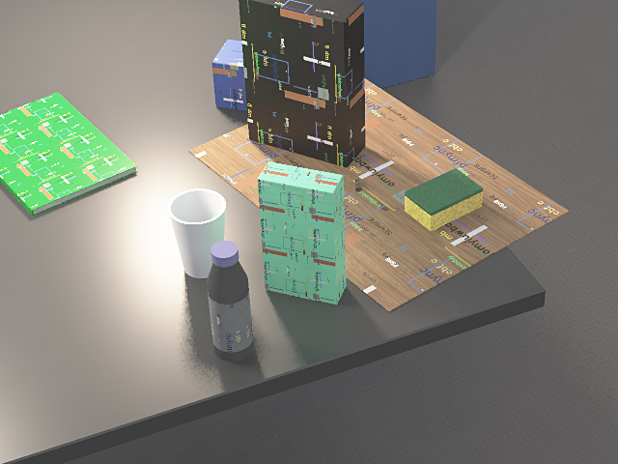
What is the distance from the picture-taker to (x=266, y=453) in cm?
239.7

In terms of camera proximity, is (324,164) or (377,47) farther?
(377,47)

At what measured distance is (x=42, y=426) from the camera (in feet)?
4.985

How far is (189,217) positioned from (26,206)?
25.1cm

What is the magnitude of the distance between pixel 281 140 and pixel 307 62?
0.145m

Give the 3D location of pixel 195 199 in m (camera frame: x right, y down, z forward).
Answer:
(-0.139, -0.040, 1.697)

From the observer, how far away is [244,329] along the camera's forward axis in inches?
61.62

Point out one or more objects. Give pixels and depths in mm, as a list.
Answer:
- bottle [229, 304]: 1533 mm
- box [302, 232]: 1604 mm

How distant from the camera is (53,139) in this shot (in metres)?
1.933

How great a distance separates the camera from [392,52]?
3.230m

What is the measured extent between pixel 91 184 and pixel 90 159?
0.056 metres

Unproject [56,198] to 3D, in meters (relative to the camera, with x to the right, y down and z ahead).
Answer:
(-0.332, -0.044, 1.826)

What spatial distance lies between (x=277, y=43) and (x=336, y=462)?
0.862 m

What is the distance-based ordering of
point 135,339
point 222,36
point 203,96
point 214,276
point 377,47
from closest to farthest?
point 214,276
point 135,339
point 203,96
point 222,36
point 377,47

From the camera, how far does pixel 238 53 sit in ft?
6.454

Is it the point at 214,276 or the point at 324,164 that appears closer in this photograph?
the point at 214,276

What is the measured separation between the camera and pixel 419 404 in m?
2.476

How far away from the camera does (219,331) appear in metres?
1.563
